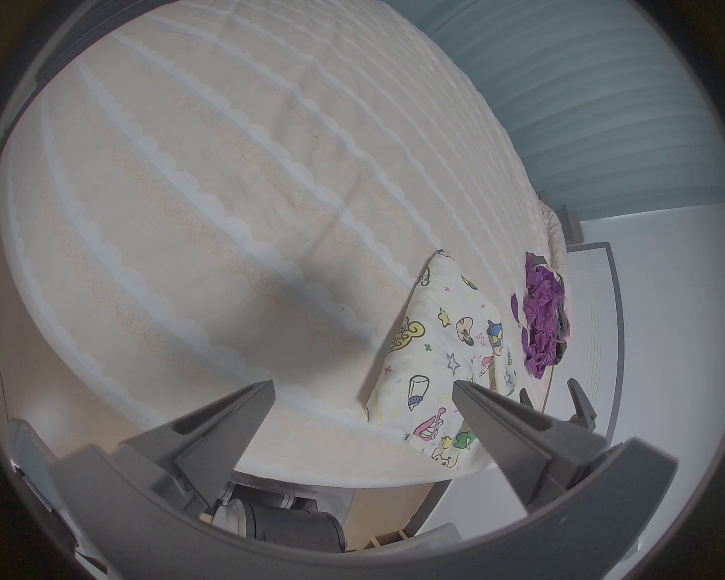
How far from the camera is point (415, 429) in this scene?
171mm

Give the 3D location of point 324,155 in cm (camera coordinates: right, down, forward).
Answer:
(-3.6, -13.4, 17.0)

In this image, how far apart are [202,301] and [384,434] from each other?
0.214 meters

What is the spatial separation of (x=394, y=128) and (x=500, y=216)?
36.0 centimetres

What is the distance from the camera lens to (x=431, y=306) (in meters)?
0.190

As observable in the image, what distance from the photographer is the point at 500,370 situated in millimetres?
274

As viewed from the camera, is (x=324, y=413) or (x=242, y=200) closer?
(x=242, y=200)

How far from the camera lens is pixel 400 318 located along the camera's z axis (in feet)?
0.673

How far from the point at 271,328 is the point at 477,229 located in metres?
0.368

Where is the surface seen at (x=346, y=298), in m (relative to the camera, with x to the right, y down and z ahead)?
(-0.014, 0.007, 0.172)

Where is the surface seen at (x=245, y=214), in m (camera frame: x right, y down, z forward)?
(-0.089, -0.058, 0.131)

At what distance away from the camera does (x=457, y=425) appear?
0.201 m

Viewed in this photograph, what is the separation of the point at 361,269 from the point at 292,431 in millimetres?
156

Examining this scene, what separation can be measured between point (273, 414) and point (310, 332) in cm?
7.3

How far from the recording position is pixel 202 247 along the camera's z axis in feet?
0.373

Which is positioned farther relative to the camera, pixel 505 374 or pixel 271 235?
pixel 505 374

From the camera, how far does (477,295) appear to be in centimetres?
22.7

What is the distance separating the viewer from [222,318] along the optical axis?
0.387ft

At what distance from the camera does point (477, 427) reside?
0.066m

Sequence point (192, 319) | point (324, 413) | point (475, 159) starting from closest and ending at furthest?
point (192, 319)
point (324, 413)
point (475, 159)

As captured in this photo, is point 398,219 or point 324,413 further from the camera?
point 398,219

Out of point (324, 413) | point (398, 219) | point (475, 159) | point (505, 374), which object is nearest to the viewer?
point (324, 413)

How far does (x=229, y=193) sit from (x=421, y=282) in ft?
0.655
